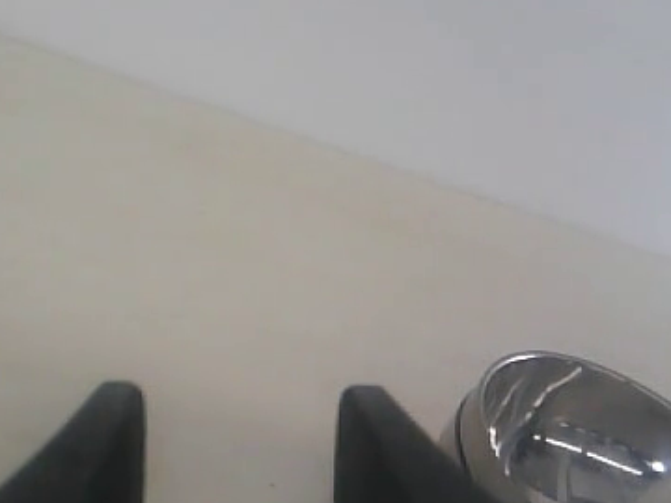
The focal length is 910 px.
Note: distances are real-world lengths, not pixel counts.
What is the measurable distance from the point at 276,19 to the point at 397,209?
0.532 feet

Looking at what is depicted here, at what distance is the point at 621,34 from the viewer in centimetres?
68.6

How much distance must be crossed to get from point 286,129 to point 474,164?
0.509 ft

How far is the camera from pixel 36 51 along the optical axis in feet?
2.10

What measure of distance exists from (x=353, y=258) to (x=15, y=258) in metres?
0.22

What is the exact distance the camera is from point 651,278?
765 millimetres

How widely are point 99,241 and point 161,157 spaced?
0.12 m

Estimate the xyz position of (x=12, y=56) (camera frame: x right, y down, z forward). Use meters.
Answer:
(-0.223, -0.134, 0.616)

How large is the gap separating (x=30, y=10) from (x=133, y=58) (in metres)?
0.08

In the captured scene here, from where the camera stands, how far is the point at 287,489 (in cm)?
38.8

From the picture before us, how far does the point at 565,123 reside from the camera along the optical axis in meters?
0.73

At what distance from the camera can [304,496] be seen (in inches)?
15.31

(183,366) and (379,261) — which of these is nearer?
(183,366)

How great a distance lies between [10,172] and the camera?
1.642 ft

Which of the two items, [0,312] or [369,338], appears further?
[369,338]

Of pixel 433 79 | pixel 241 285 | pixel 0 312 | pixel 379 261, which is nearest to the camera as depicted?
pixel 0 312

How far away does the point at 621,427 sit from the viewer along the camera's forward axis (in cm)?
46.6

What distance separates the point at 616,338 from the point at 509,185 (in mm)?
165

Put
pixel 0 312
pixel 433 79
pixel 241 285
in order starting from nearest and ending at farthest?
1. pixel 0 312
2. pixel 241 285
3. pixel 433 79

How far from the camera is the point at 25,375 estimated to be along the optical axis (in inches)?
14.91

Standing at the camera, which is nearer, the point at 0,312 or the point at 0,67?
the point at 0,312

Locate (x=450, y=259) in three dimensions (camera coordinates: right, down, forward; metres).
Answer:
(0.078, 0.006, 0.638)

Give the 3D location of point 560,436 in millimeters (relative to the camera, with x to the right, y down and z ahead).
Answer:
(108, 90, 460)
